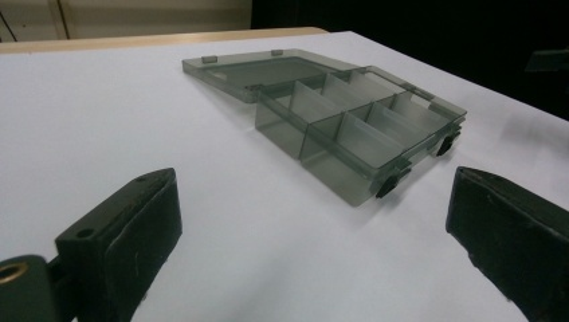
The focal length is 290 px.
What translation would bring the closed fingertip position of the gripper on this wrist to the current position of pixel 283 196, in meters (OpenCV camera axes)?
(-0.010, 0.019, 0.106)

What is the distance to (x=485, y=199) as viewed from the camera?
0.076 meters

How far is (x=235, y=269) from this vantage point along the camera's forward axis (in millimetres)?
167

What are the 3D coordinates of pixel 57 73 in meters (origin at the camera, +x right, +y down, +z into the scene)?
(-0.231, -0.090, 0.293)

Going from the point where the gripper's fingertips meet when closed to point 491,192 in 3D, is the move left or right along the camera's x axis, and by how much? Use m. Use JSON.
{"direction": "right", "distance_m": 0.044}

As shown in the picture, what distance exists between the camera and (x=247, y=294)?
0.514ft

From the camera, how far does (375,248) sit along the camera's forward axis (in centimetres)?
19.7

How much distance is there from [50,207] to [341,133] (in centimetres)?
22.0

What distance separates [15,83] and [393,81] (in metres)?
0.397

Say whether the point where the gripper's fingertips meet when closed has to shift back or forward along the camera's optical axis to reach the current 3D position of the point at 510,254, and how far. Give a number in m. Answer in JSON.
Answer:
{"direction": "back", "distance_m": 0.044}

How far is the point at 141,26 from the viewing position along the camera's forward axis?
1343 mm

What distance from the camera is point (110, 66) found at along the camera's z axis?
1.069ft

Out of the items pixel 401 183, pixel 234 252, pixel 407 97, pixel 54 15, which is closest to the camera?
pixel 234 252

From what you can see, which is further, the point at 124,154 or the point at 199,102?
the point at 199,102

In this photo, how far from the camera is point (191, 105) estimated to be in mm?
291

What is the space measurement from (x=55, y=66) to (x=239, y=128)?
0.688ft

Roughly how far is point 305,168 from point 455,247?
128 millimetres

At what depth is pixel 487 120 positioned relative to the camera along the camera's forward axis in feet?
1.363

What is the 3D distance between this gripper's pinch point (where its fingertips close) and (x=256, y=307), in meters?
0.083

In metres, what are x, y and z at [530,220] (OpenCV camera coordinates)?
(0.055, 0.013, 0.065)

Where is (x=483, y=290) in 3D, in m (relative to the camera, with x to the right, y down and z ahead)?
(0.131, 0.085, 0.189)

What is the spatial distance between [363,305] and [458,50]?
0.909 metres

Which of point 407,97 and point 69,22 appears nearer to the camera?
point 407,97

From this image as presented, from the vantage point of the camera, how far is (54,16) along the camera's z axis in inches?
44.94

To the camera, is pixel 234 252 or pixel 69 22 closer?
pixel 234 252

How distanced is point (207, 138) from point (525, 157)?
0.369m

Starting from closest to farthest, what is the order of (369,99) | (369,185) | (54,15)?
(369,185), (369,99), (54,15)
